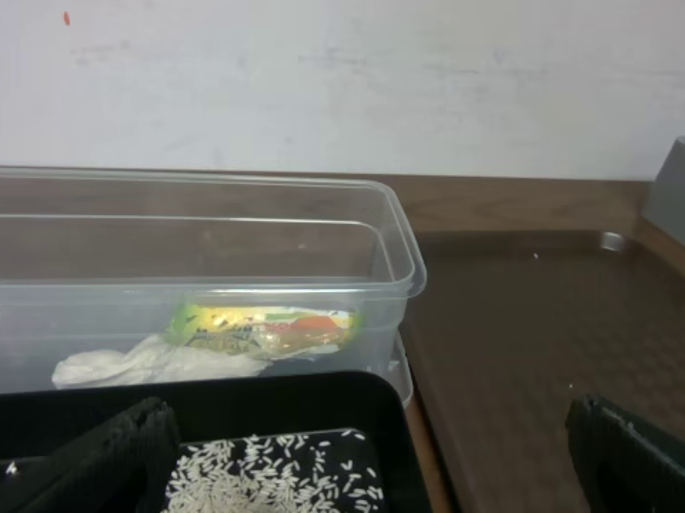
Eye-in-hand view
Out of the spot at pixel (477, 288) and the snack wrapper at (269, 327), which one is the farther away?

the spot at pixel (477, 288)

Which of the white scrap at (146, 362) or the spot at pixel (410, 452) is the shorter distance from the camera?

the spot at pixel (410, 452)

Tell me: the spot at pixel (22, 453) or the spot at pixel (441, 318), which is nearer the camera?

the spot at pixel (22, 453)

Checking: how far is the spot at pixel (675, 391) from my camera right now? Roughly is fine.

around 314 millimetres

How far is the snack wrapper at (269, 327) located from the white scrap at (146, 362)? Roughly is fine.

around 75 millimetres

